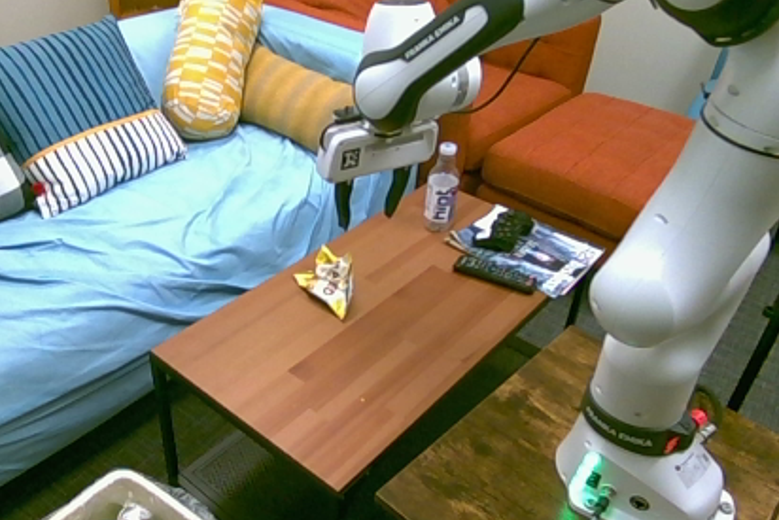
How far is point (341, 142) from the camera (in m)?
1.055
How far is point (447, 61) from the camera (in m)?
0.837
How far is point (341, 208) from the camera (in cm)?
115.7
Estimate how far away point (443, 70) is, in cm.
84.6
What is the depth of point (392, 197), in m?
1.194
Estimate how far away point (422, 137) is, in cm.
114.0
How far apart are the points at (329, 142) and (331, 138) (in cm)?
0.6
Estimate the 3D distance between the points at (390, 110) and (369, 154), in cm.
19.3
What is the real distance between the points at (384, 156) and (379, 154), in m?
0.013
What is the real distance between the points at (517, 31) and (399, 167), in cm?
38.4
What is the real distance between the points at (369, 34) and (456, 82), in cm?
14.1
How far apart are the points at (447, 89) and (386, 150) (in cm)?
19.1
